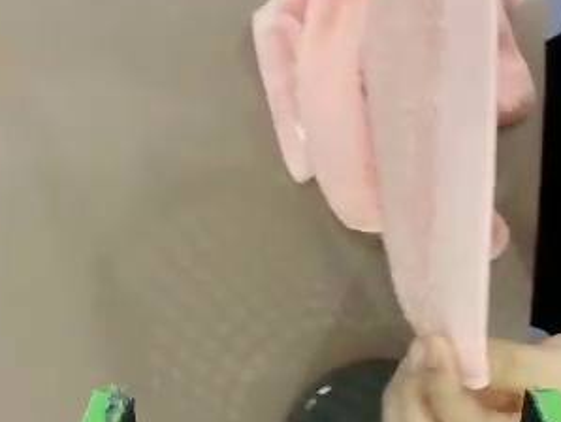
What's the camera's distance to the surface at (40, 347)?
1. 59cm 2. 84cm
1

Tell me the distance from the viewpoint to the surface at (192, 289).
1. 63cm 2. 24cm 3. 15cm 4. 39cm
1

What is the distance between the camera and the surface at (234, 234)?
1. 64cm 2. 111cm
1

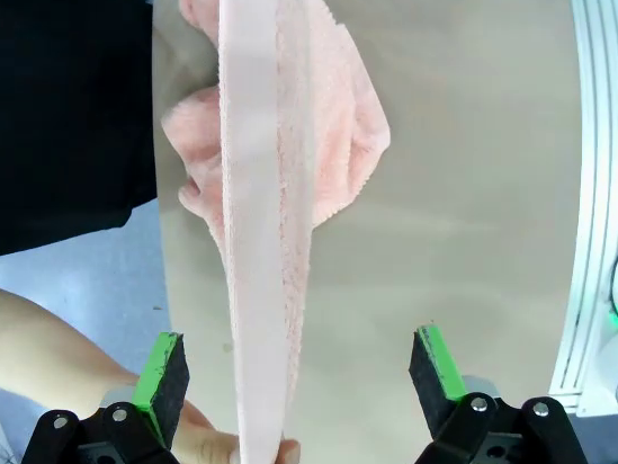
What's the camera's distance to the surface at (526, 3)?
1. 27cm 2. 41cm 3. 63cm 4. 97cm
2

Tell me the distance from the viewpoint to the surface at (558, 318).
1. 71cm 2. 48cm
2

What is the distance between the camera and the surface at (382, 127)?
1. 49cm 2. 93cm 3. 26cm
1

